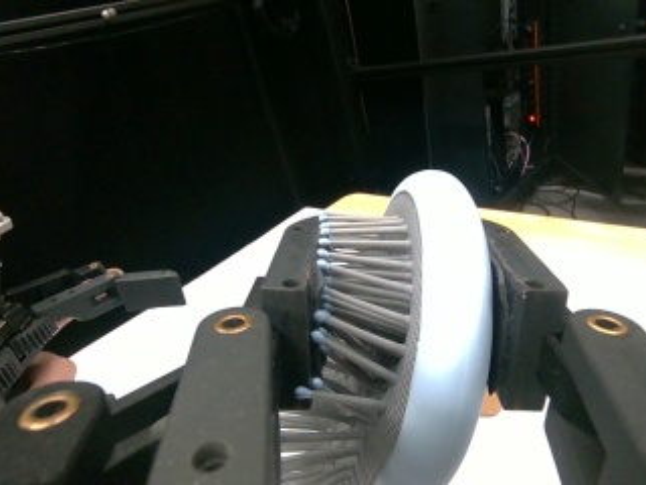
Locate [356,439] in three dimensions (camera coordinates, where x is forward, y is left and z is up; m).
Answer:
(0.092, -0.007, -0.041)

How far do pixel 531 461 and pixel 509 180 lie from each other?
5.785 feet

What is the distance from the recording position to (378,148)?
5.313 feet

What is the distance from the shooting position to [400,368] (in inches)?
3.24

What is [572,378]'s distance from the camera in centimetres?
6.5

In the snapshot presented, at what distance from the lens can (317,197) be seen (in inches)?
64.80

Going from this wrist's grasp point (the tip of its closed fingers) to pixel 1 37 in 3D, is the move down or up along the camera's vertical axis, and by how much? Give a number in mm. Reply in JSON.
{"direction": "up", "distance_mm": 412}

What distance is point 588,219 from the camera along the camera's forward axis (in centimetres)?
158.1

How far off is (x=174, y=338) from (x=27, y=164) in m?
0.773

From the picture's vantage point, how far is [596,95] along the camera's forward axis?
1.477 metres

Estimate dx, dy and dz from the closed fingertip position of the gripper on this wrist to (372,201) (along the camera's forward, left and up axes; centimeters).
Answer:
(57.7, -6.1, 7.2)

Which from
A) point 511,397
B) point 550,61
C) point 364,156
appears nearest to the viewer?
point 511,397

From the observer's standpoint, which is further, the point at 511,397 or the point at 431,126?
the point at 431,126

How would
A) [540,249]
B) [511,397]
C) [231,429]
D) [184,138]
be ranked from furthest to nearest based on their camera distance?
1. [184,138]
2. [540,249]
3. [511,397]
4. [231,429]

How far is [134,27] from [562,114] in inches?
61.76

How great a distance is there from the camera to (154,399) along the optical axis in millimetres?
69

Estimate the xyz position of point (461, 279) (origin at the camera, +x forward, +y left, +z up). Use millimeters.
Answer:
(79, -26, -7)

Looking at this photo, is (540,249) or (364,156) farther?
(364,156)

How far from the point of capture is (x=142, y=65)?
1131mm

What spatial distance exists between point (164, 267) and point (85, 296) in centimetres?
104.4

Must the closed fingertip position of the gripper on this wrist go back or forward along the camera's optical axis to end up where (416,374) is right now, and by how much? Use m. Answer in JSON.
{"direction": "back", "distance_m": 0.036}

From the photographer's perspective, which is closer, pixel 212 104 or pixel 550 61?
pixel 550 61

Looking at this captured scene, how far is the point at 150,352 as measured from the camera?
18.16 inches

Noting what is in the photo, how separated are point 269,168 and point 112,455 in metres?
1.450

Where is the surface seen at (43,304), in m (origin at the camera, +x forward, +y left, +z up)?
(0.264, 0.159, -0.035)

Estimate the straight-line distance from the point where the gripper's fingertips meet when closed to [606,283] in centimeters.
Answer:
34.3
